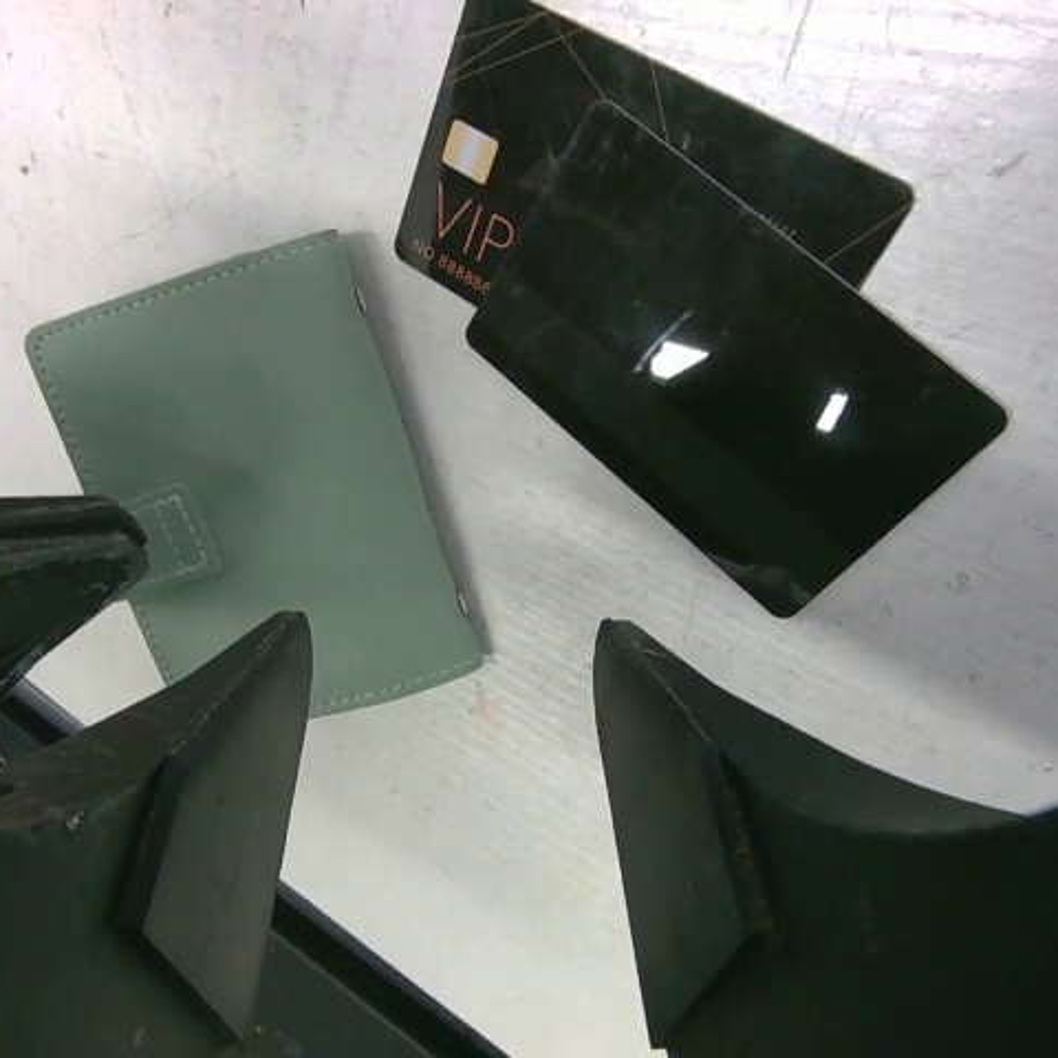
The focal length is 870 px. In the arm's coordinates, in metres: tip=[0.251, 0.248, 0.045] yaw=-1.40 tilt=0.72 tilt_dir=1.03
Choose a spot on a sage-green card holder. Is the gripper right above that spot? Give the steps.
Sage-green card holder: pixel (219, 397)
Going straight down, the gripper lands at: (572, 540)
Offset right in the image ≈ -0.075 m
Offset up in the image ≈ 0.026 m
Image right, in the arm's axes = (cos(yaw), sin(yaw)) = (cos(-1.40), sin(-1.40)) = (0.170, -0.985)
Image up, in the arm's axes = (-sin(yaw), cos(yaw)) = (0.985, 0.170)
Move = offset right · image right + offset up · image up = -0.075 · (0.170, -0.985) + 0.026 · (0.985, 0.170) = (0.013, 0.078) m
Target = tip + move = (0.251, 0.248) + (0.013, 0.078) = (0.264, 0.326) m
Length of the move = √(0.013² + 0.078²) = 0.079 m
Lined up (within 0.02 m)? 0.079 ≥ 0.02, so no
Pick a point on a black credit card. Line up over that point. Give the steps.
Black credit card: pixel (527, 67)
Going straight down, the gripper lands at: (572, 540)
Offset right in the image ≈ -0.014 m
Offset up in the image ≈ 0.090 m
Image right, in the arm's axes = (cos(yaw), sin(yaw)) = (cos(-1.40), sin(-1.40)) = (0.170, -0.985)
Image up, in the arm's axes = (-sin(yaw), cos(yaw)) = (0.985, 0.170)
Move = offset right · image right + offset up · image up = -0.014 · (0.170, -0.985) + 0.090 · (0.985, 0.170) = (0.086, 0.029) m
Target = tip + move = (0.251, 0.248) + (0.086, 0.029) = (0.337, 0.277) m
Length of the move = √(0.086² + 0.029²) = 0.091 m
Lined up already (within 0.02 m)? 0.091 ≥ 0.02, so no
